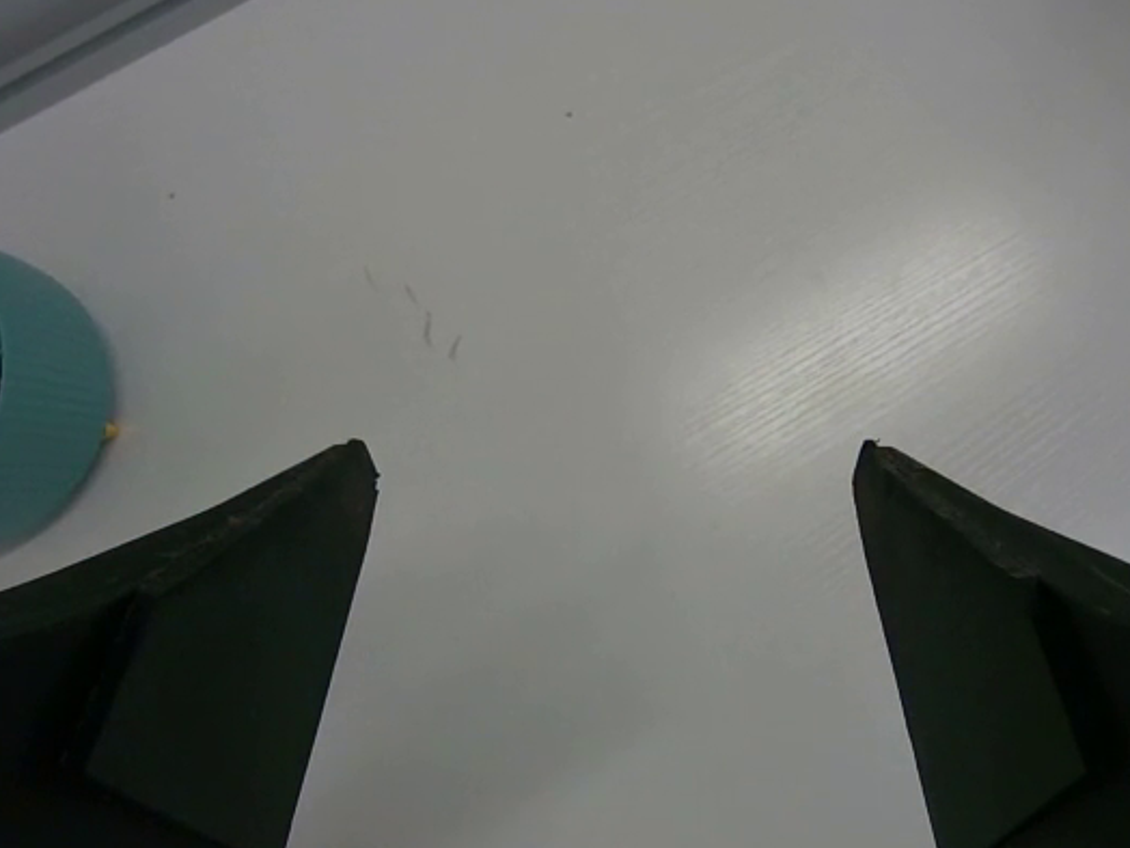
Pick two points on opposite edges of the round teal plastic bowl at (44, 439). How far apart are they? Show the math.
Real size ≈ 12.9 cm
Edge pixels: (32, 268), (32, 534)
Apparent size = 534 − 268 = 266 px
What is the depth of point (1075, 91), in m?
0.467
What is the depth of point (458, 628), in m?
0.415
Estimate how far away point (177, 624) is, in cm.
8.8
